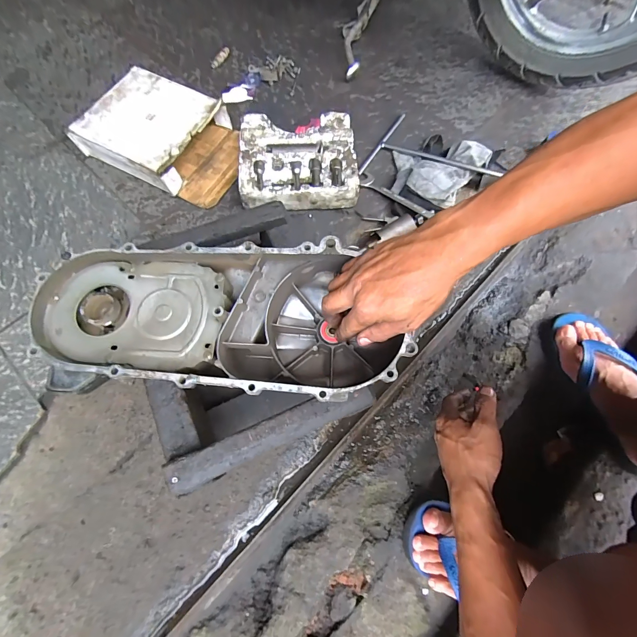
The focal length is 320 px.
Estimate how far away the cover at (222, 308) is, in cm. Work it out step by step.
Edges: (31, 337), (414, 340)
Real size: about 43.5 cm
Size in the image = sqrt((414 - 31)^2 + (340 - 337)^2) = 383 px
Depth = focal length * real size / size in the image = 320 * 43.5 / 383 = 36.3 cm
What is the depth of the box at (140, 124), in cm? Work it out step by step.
Edges: (67, 134), (232, 130)
Real size: about 32.7 cm
Size in the image = sqrt((232 - 67)^2 + (134 - 130)^2) = 165 px
Depth = focal length * real size / size in the image = 320 * 32.7 / 165 = 63.4 cm
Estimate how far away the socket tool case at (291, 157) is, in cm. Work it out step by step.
Edges: (238, 162), (357, 162)
Real size: about 23.0 cm
Size in the image = 357 - 238 = 119 px
Depth = focal length * real size / size in the image = 320 * 23.0 / 119 = 61.8 cm
